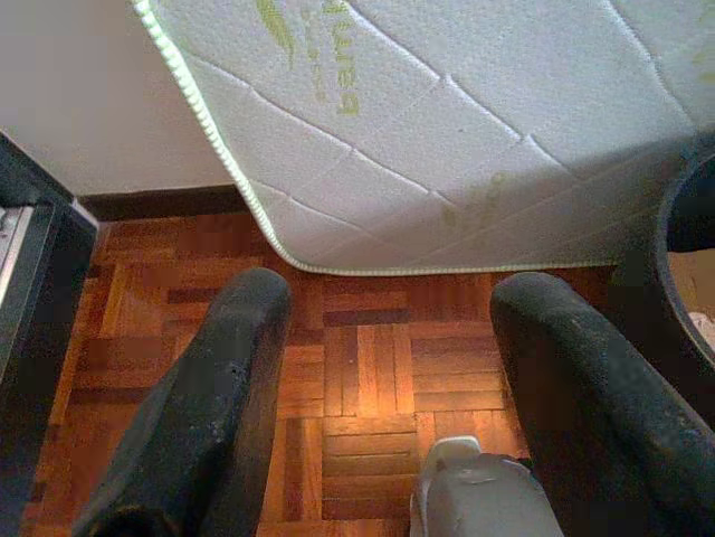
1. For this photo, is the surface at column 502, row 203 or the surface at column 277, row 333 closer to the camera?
The surface at column 277, row 333
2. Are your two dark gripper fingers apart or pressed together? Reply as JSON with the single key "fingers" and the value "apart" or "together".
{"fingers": "apart"}
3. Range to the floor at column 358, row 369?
About 645 millimeters
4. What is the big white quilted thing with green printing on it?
It looks like a mattress with a quilted cover.
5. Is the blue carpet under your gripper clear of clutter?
There's no blue carpet; the floor is reddish-brown wood parquet.
